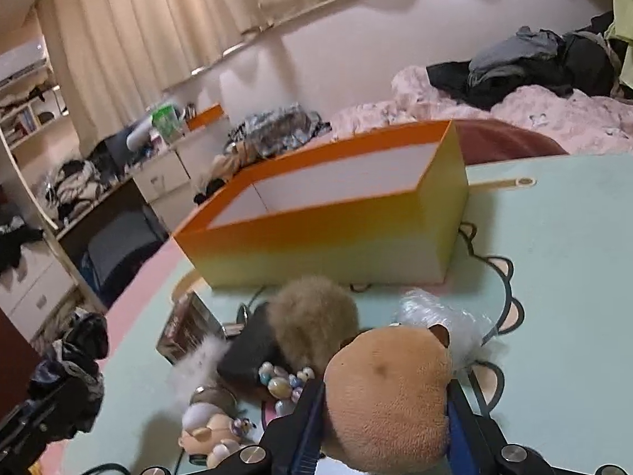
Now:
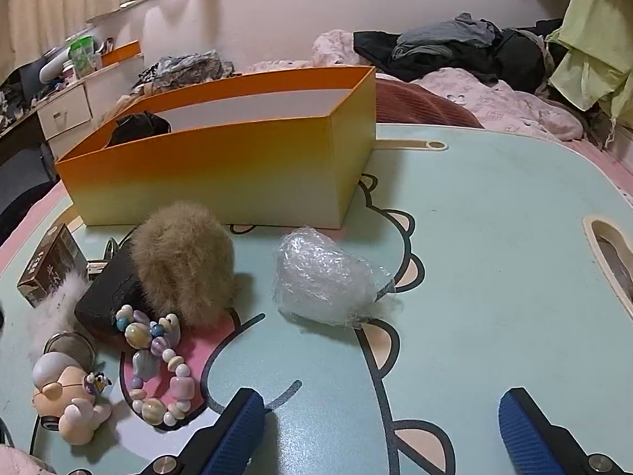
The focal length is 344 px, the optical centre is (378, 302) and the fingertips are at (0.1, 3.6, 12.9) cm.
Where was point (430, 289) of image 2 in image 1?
[530, 329]
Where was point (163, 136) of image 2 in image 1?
[275, 214]
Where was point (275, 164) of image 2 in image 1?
[381, 231]
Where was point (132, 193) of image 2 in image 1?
[252, 262]
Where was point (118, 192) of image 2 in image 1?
[239, 262]
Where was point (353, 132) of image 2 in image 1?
[445, 185]
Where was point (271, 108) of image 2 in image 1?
[365, 174]
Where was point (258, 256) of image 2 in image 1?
[378, 314]
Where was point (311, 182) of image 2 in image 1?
[412, 244]
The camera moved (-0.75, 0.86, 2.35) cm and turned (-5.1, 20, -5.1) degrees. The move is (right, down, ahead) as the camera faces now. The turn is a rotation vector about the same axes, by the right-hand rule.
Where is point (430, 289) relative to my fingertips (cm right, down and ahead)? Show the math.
In image 1: (530, 329)
Lens distortion: too large to triangulate
Depth ≈ 15.6 cm
Right of the camera = (x - centre x) * depth / focal length = (430 - 378) * 15.6 / 344 = 2.4 cm
Down from the camera = (y - centre y) * depth / focal length = (289 - 302) * 15.6 / 344 = -0.6 cm
From the fingertips = (right, down, depth) - fingertips = (2.4, -0.6, 15.6) - (0.1, 3.6, 12.9) = (2.3, -4.2, 2.7) cm
Between the fingers? no
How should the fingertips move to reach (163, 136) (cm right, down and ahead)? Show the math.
In image 1: (275, 214)
Lens distortion: too large to triangulate
Depth ≈ 14.1 cm
Right of the camera ≈ -11.5 cm
Down from the camera ≈ -8.9 cm
From the fingertips = (right, down, depth) - fingertips = (-11.5, -8.9, 14.1) - (0.1, 3.6, 12.9) = (-11.6, -12.5, 1.2) cm
Between the fingers? no
